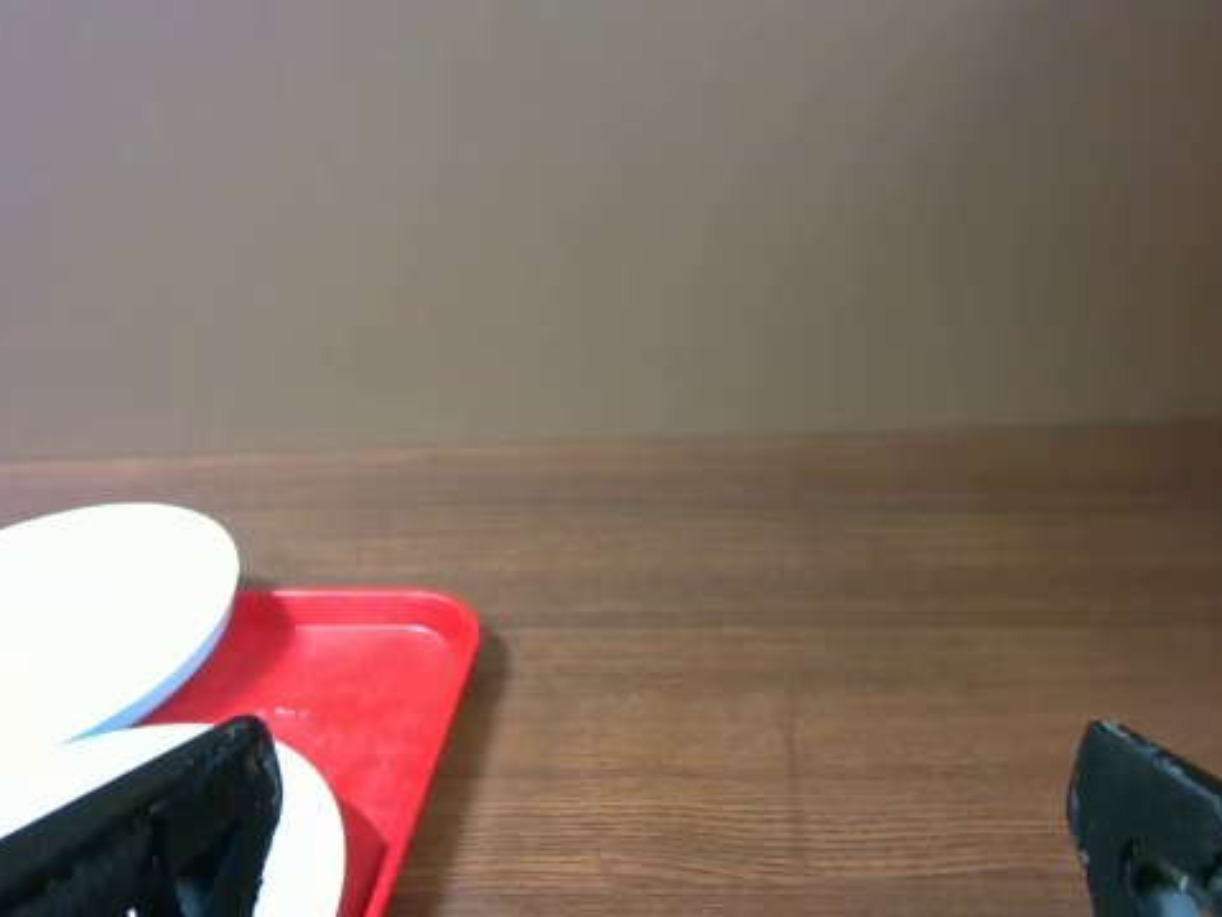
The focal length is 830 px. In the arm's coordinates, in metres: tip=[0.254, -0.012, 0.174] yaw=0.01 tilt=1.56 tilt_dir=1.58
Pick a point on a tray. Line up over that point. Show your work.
Tray: pixel (365, 673)
Where the gripper would land: below the picture
Offset right in the picture ≈ -0.151 m
Offset up in the picture ≈ 0.235 m
Picture right, in the arm's axes = (cos(yaw), sin(yaw)) = (cos(0.01), sin(0.01)) = (1.000, 0.010)
Picture up, in the arm's axes = (-sin(yaw), cos(yaw)) = (-0.010, 1.000)
Move = offset right × picture right + offset up × picture up = -0.151 × (1.000, 0.010) + 0.235 × (-0.010, 1.000) = (-0.153, 0.233) m
Goal = tip + move = (0.254, -0.012) + (-0.153, 0.233) = (0.101, 0.221) m
Length of the move = √((-0.153)² + 0.233²) = 0.279 m
Lined up before the move (within 0.02 m)? 0.279 ≥ 0.02, so no
